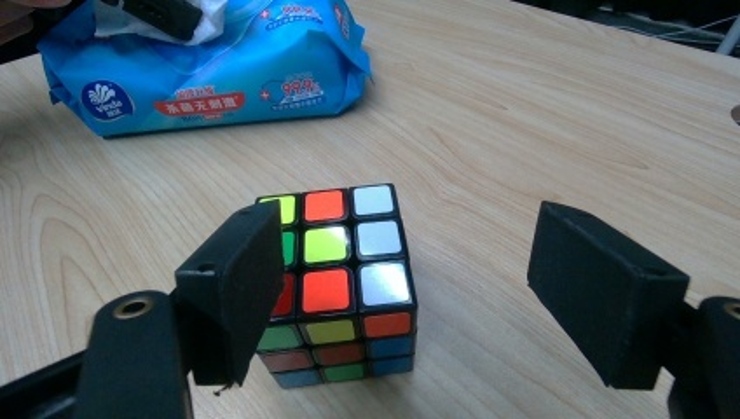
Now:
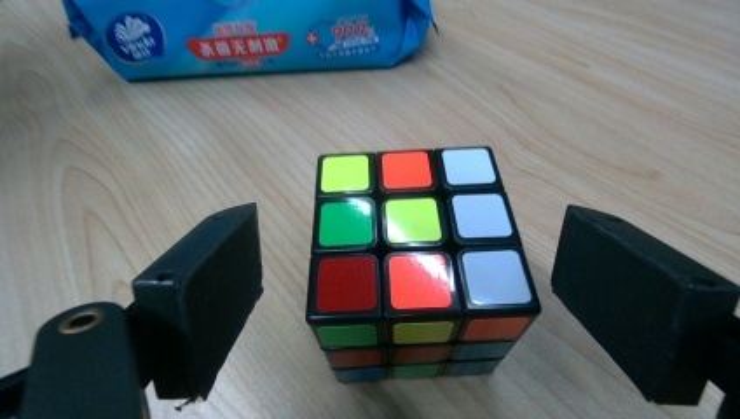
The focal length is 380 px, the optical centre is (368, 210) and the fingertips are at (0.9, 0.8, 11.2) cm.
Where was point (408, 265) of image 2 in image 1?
[318, 279]
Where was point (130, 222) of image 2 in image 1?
[102, 264]
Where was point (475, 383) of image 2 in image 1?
[398, 381]
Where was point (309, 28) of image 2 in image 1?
[262, 87]
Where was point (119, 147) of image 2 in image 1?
[94, 198]
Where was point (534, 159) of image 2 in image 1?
[457, 190]
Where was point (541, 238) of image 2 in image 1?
[458, 256]
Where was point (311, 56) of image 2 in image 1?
[265, 109]
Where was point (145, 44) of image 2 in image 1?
[114, 105]
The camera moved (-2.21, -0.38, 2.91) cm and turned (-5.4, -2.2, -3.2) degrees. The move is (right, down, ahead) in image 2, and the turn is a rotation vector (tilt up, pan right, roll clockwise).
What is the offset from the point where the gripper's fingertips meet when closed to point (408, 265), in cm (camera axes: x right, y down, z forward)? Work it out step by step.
Same point in image 1: (318, 279)
Lens distortion: small
With the camera's turn undone = (318, 279) rotated by (5.4, 2.2, 3.2) degrees = (331, 240)
Disparity in x = 331 - 408 = -77 px
Pixels from centre = 331 - 368 = -37 px
Depth = (focal length · move right - pixels from centre · move ahead) / disparity = (380 · (-2.21) - (-37) · 2.91) / (-77) = (-839.8 - (-107.67)) / (-77) = -732.13 / (-77) = 9.5 cm
Right of the camera = (x - centre x) · depth / focal length = (408 - 368) · 9.5 / 380 = 1.0 cm
Down from the camera = (y - centre y) · depth / focal length = (265 - 210) · 9.5 / 380 = 1.4 cm
Offset = (right, down, depth) - fingertips = (1.0, 1.4, 9.5) - (0.9, 0.8, 11.2) = (0.1, 0.6, -1.7) cm
Between the fingers? yes
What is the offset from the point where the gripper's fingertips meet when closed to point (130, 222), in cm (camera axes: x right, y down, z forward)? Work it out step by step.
Same point in image 1: (102, 264)
Lens distortion: small
With the camera's turn undone = (102, 264) rotated by (5.4, 2.2, 3.2) degrees = (123, 213)
Disparity in y = 213 - 222 = -9 px, too small to triangulate
Depth by eye ≈ 17.8 cm
Right of the camera ≈ -11.3 cm
Down from the camera ≈ 0.6 cm
Offset = (right, down, depth) - fingertips = (-11.3, 0.6, 17.8) - (0.9, 0.8, 11.2) = (-12.2, -0.2, 6.6) cm
Between the fingers? no
